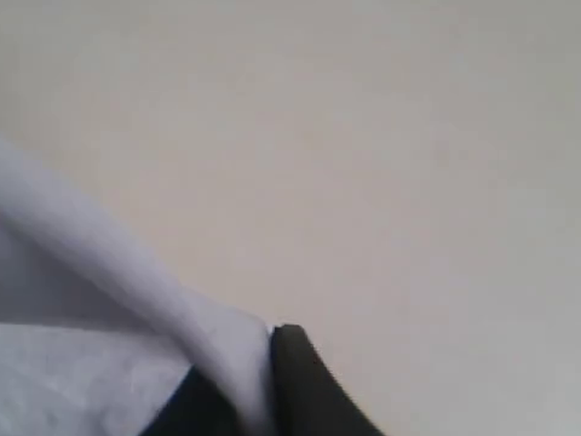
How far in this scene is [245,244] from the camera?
0.278 m

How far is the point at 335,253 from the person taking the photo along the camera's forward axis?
28.7 cm

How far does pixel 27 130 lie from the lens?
0.868 feet

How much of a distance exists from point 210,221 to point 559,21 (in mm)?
210

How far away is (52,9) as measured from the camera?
0.894 feet

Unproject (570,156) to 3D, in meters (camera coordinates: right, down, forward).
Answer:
(0.142, -0.031, 0.315)

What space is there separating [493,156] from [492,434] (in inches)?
5.25

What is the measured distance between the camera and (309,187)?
288mm

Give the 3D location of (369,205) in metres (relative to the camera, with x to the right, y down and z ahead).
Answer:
(0.038, -0.006, 0.293)

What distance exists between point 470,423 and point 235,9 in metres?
0.227

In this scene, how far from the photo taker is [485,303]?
0.981 feet

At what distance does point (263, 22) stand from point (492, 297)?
0.572ft

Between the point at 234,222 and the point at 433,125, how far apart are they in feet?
0.367

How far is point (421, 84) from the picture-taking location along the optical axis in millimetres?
304

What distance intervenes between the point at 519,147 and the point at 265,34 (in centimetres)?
14.0

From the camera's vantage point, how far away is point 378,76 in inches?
11.81

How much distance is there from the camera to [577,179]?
314 mm

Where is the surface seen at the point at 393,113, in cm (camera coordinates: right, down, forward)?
(5.1, -5.2, 30.0)
